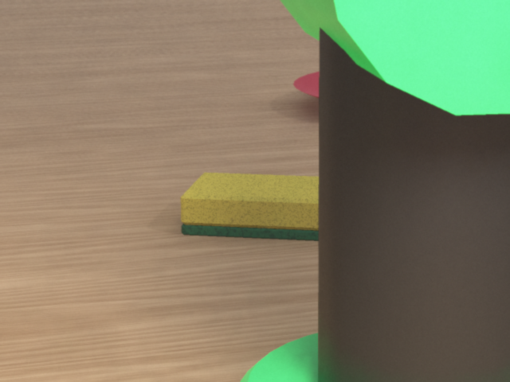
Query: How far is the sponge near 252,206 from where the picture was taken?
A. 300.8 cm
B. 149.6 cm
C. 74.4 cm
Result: C.
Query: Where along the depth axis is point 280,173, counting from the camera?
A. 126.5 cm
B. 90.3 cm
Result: B.
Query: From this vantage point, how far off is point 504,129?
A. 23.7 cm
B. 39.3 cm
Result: B.
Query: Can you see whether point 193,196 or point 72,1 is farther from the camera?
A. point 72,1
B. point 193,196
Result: A.
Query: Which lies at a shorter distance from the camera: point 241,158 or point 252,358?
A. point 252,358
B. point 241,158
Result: A.
